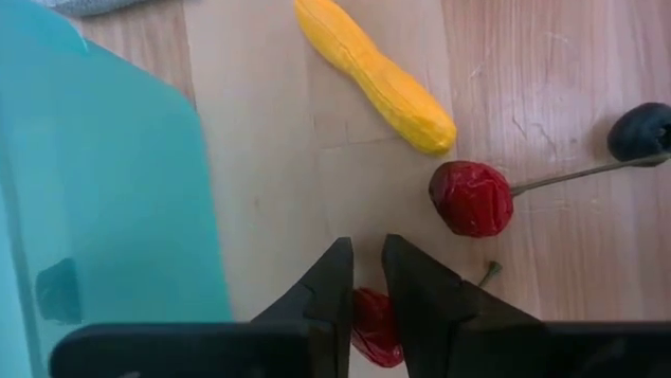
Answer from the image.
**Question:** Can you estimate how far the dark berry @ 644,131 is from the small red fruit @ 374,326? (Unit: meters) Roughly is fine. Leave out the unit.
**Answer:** 0.08

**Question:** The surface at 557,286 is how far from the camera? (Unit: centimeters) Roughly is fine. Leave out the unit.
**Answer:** 10

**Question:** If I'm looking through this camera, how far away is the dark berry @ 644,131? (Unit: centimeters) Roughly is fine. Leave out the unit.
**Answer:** 8

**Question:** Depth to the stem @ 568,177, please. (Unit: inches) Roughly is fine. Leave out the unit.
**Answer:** 4

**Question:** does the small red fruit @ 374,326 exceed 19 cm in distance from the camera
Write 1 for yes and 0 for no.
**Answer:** 0

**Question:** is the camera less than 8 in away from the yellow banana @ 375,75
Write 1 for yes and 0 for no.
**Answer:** 1

